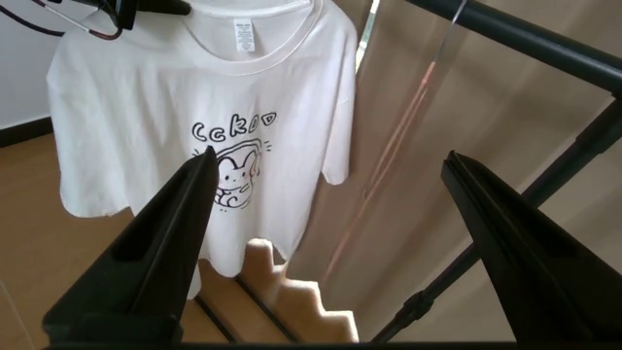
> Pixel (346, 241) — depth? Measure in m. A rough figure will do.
The depth is 1.04 m.
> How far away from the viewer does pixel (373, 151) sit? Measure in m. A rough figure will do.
That's 0.82 m.
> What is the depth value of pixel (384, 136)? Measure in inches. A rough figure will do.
Roughly 31 in.
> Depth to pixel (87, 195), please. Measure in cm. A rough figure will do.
About 54 cm.
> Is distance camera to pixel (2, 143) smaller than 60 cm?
no
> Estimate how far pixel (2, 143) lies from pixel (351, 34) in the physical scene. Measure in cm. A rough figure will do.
approx 184 cm
